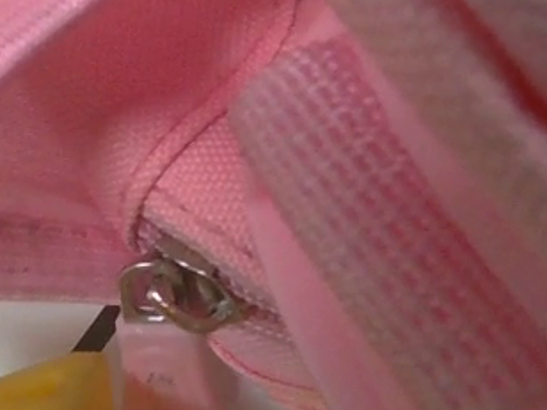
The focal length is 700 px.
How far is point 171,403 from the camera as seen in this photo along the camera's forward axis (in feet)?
0.333

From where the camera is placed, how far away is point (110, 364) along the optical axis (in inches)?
4.19

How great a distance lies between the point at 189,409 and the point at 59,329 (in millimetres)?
27

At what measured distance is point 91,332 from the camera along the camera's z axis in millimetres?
113

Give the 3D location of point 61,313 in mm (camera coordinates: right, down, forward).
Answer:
(-35, 18, 114)

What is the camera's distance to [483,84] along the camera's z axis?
45 mm

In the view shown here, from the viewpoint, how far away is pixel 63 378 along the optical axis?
3.20 inches

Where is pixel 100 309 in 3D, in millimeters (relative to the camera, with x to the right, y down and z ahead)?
(-28, 17, 115)

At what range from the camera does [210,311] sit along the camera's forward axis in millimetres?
86

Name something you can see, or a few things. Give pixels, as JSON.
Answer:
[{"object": "strap", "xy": [409, 245]}]

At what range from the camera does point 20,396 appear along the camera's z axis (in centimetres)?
7.8

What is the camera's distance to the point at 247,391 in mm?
108
